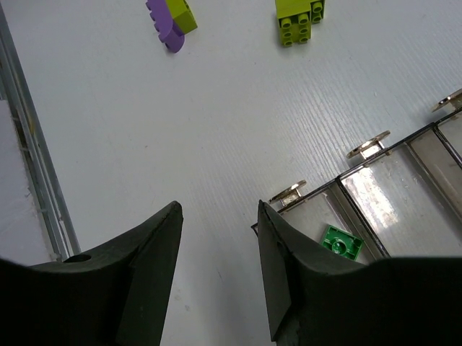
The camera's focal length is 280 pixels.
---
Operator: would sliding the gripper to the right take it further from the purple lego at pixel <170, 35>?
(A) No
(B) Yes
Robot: B
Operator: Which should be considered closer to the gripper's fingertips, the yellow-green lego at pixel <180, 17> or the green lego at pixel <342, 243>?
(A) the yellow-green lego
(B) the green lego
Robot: B
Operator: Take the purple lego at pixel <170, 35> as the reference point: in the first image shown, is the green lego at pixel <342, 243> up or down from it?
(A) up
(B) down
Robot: B
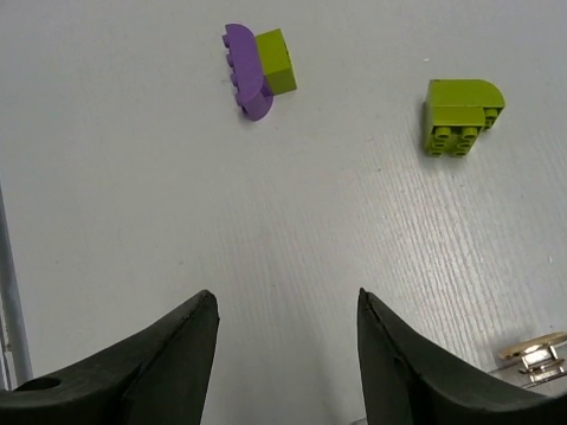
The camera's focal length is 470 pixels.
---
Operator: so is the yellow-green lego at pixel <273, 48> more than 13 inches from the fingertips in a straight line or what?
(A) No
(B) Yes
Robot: A
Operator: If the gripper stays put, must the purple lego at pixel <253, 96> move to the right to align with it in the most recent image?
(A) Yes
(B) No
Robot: A
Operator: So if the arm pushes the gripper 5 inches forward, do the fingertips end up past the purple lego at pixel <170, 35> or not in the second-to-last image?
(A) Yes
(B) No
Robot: B
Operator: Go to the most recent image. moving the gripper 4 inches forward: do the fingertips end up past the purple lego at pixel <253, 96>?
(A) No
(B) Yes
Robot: A
